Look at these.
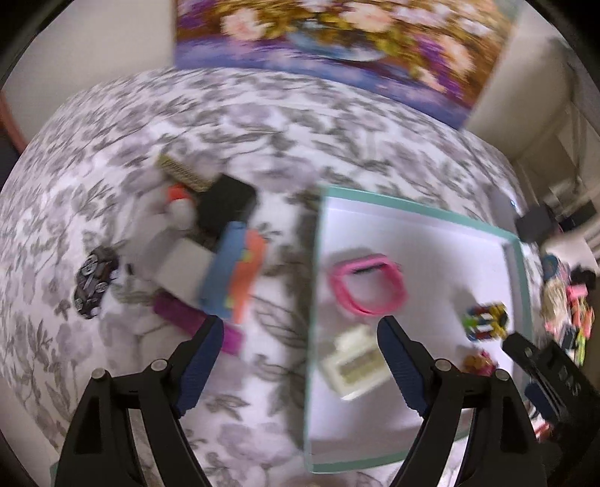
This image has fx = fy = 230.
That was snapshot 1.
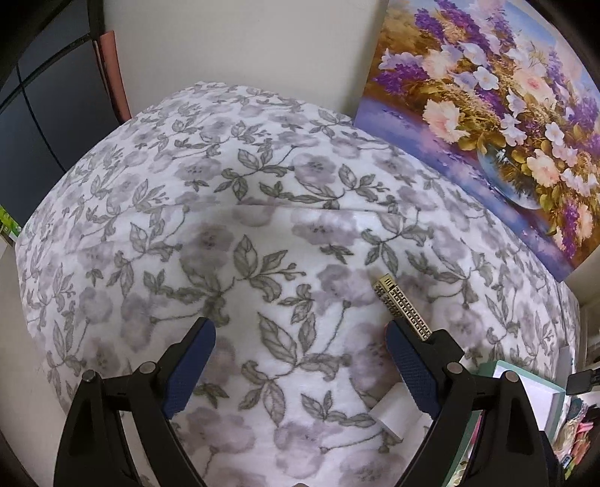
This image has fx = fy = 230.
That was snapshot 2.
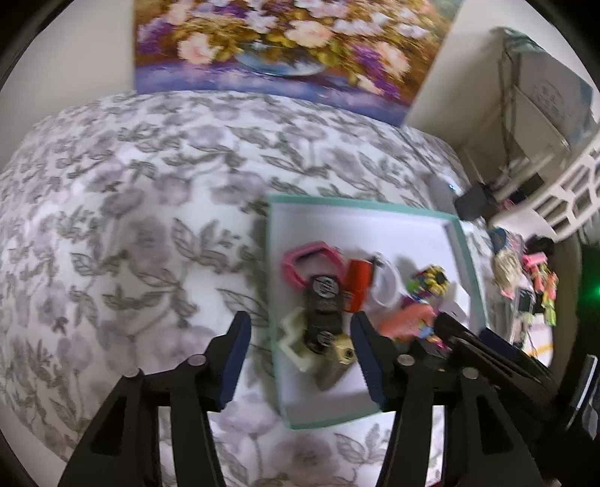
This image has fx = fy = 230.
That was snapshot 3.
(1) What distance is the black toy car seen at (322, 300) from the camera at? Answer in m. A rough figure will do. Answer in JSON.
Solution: {"answer_m": 0.19}
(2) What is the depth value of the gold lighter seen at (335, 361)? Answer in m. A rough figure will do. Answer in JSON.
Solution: {"answer_m": 0.15}
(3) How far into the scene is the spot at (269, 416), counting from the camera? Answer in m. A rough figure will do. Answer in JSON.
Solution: {"answer_m": 0.18}
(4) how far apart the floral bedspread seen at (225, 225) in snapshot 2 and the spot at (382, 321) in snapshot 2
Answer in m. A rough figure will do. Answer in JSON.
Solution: {"answer_m": 0.21}
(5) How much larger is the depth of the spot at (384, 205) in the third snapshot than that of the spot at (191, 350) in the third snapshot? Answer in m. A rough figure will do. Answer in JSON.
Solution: {"answer_m": 0.08}
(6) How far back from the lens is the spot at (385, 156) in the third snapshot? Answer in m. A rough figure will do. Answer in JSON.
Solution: {"answer_m": 0.35}
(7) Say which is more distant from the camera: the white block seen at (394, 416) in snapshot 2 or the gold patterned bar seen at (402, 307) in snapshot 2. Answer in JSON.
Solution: {"answer": "gold patterned bar"}
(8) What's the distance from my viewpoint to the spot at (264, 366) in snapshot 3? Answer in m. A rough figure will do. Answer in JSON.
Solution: {"answer_m": 0.20}
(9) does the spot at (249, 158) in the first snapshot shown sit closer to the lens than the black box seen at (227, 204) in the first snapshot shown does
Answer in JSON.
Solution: {"answer": false}
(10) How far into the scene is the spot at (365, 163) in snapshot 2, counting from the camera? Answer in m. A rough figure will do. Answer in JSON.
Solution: {"answer_m": 0.33}
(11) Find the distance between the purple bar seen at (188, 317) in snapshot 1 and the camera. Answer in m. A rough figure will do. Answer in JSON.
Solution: {"answer_m": 0.15}
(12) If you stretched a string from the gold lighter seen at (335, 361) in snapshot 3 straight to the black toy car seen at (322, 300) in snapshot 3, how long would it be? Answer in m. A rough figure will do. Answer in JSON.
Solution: {"answer_m": 0.05}
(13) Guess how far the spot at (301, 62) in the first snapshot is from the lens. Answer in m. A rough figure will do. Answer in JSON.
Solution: {"answer_m": 0.30}
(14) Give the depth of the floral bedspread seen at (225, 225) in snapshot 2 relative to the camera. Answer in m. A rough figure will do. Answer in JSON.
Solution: {"answer_m": 0.26}
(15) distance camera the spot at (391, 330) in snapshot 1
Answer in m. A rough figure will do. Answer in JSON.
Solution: {"answer_m": 0.10}
